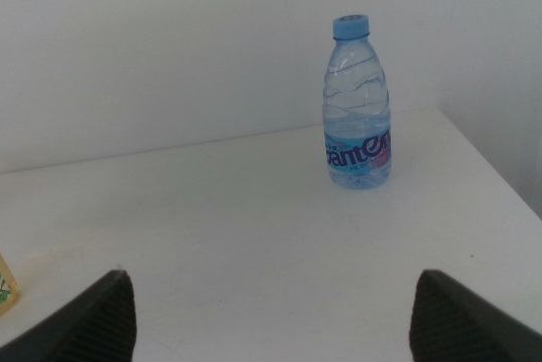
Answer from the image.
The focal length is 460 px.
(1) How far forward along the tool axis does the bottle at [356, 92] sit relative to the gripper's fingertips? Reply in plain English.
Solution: 33.0 cm.
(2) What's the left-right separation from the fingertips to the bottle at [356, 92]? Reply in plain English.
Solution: Close to 9.3 cm to the right.
